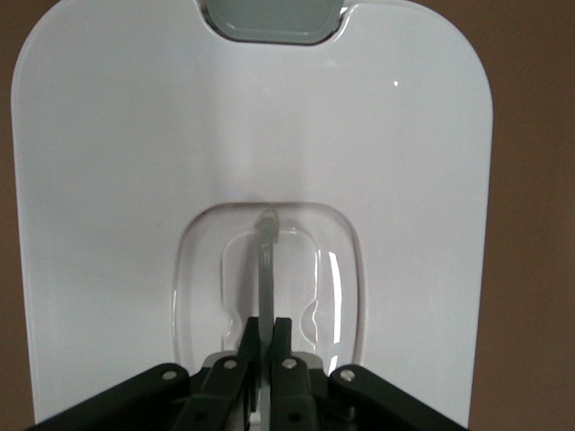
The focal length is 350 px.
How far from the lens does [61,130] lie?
6.64 inches

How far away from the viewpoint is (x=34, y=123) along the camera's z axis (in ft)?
0.544

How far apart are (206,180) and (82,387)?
0.434 feet

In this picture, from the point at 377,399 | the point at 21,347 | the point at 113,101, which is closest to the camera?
the point at 377,399

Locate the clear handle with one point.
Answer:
[267, 260]

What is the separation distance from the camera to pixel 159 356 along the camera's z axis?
0.609 ft

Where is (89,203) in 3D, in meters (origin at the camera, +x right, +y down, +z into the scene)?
(-0.102, -0.008, 0.176)

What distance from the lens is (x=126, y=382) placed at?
10.8 cm

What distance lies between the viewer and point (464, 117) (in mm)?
205

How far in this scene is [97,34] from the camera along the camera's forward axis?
164 mm

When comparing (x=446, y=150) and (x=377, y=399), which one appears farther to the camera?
(x=446, y=150)

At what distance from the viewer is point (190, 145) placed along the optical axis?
179 millimetres

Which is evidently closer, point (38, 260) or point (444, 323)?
point (38, 260)

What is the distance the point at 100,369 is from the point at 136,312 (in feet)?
0.114

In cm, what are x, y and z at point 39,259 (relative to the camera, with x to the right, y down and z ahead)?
(-12.8, 2.0, 17.6)

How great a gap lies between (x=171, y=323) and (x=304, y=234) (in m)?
0.087

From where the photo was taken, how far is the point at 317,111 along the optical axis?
186mm

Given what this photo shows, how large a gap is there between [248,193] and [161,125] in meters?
0.056
